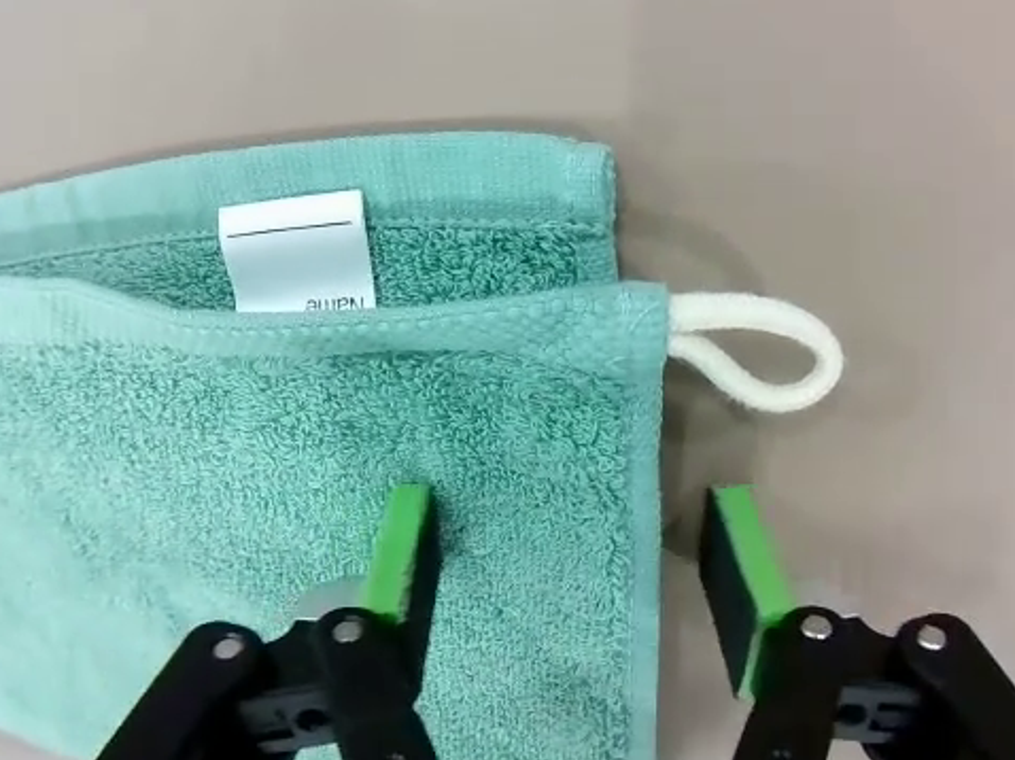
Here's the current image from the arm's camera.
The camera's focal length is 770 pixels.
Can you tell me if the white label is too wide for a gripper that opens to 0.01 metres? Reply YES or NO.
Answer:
YES
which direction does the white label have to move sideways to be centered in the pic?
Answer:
right
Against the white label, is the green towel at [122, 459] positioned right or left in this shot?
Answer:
left
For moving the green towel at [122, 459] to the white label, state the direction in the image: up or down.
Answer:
up
